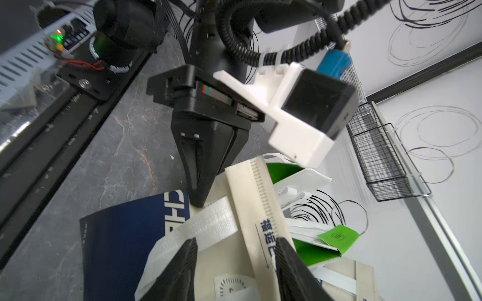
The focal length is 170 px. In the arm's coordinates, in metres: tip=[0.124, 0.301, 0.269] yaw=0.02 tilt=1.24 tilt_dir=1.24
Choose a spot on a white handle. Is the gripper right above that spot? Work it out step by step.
White handle: pixel (206, 223)
Where the gripper would land: (167, 256)
Gap right in the image ≈ 0.003 m
Gap up in the image ≈ 0.017 m
Image right, in the arm's axes = (cos(yaw), sin(yaw)) = (cos(0.02), sin(0.02)) = (1.000, 0.020)
Image up, in the arm's axes = (-sin(yaw), cos(yaw)) = (-0.020, 1.000)
Move = gap right × image right + gap up × image up = 0.003 × (1.000, 0.020) + 0.017 × (-0.020, 1.000) = (0.003, 0.017) m
Goal = tip + move = (0.124, 0.301) + (0.003, 0.017) = (0.127, 0.318) m
Length of the move = √(0.003² + 0.017²) = 0.017 m
Lined up (within 0.02 m)? 0.017 < 0.02, so yes
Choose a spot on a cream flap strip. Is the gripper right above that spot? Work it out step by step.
Cream flap strip: pixel (257, 208)
Where the gripper would land: (167, 256)
Gap right in the image ≈ 0.017 m
Gap up in the image ≈ 0.023 m
Image right, in the arm's axes = (cos(yaw), sin(yaw)) = (cos(0.02), sin(0.02)) = (1.000, 0.020)
Image up, in the arm's axes = (-sin(yaw), cos(yaw)) = (-0.020, 1.000)
Move = gap right × image right + gap up × image up = 0.017 × (1.000, 0.020) + 0.023 × (-0.020, 1.000) = (0.017, 0.023) m
Goal = tip + move = (0.124, 0.301) + (0.017, 0.023) = (0.141, 0.324) m
Length of the move = √(0.017² + 0.023²) = 0.029 m
Lined up (within 0.02 m)? 0.029 ≥ 0.02, so no
